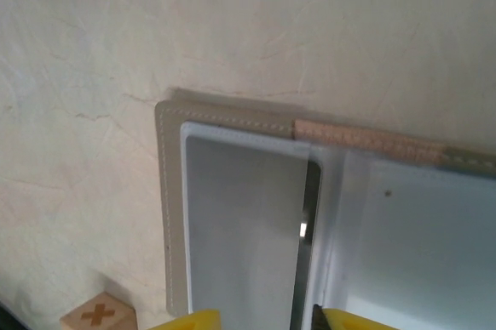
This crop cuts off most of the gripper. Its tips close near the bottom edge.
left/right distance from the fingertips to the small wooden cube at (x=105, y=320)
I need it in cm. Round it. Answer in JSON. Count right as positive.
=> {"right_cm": -9}
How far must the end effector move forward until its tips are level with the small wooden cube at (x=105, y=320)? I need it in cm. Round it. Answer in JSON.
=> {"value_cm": 7}
